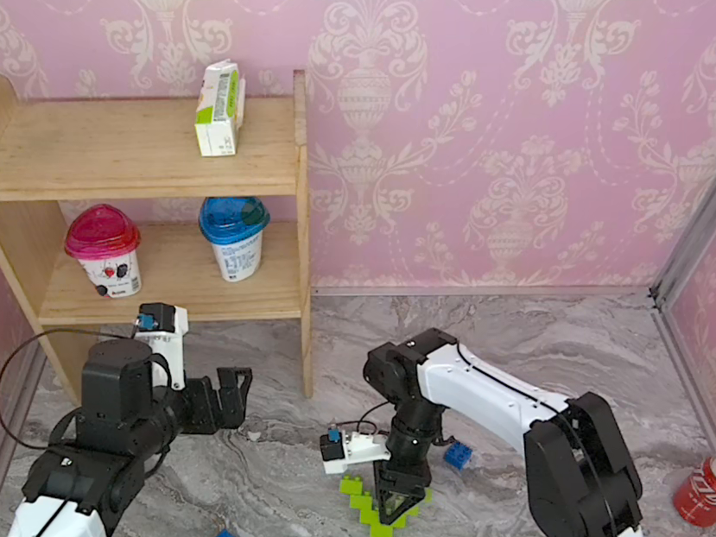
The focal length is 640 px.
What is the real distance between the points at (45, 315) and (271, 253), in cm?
33.6
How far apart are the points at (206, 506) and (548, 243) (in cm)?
76.1
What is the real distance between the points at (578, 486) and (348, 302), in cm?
69.2
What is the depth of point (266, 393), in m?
1.080
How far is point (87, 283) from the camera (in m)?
0.899
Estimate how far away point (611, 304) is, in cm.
121.2
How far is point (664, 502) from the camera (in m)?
0.956
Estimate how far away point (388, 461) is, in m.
0.842
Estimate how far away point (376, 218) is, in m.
1.131
